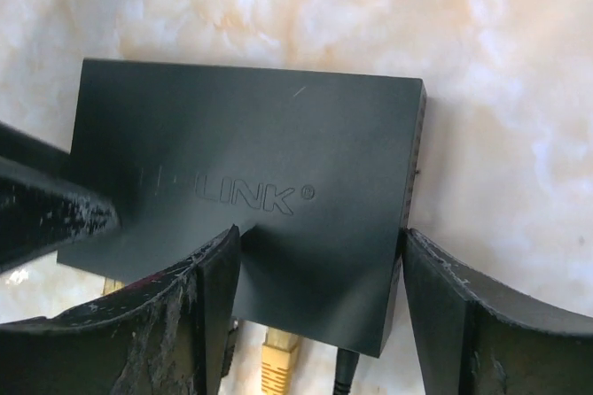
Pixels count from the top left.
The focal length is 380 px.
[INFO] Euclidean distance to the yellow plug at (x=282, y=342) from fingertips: 0.045 m
